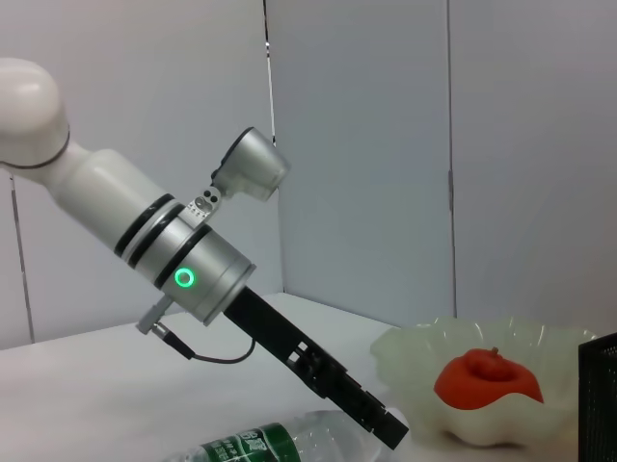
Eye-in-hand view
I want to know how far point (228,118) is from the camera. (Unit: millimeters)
917
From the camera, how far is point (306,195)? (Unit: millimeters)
912
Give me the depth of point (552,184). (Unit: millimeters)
561
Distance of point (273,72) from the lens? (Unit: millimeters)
935
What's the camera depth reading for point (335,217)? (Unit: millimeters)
858
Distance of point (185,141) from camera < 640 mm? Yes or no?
No.
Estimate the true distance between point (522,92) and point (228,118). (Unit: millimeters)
484
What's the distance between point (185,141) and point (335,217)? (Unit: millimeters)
254
